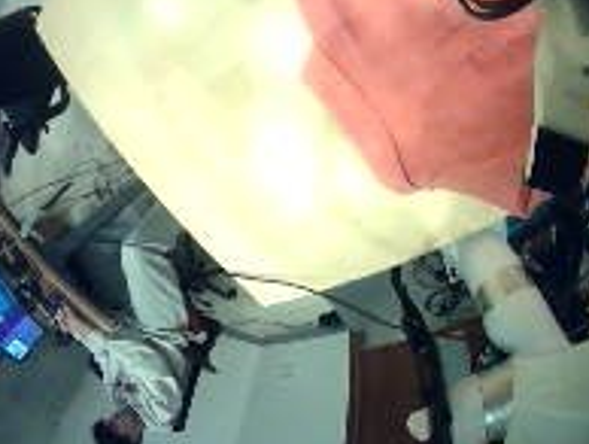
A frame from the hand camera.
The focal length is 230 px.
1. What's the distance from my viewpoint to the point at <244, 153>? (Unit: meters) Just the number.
0.288
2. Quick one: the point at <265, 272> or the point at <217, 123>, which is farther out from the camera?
point at <265, 272>
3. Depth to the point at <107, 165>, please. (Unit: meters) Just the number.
1.131
